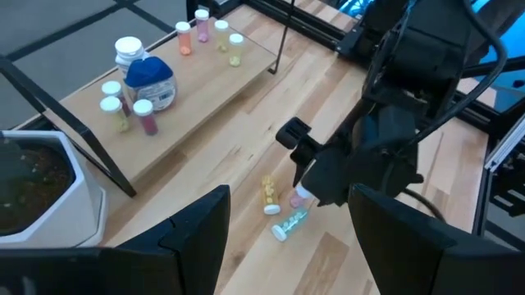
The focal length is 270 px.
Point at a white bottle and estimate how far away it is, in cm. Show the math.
Location: (132, 52)
Opposite edges: (116, 62), (140, 41)
Size in the image = √((140 - 116)² + (62 - 41)²) = 32 px
Actual size ≈ 5.3 cm
Distance = focal length · actual size / size in the image = 270 · 5.3 / 32 = 44.7 cm
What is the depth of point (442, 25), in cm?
24.2
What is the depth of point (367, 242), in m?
0.090
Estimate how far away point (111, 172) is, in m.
0.348
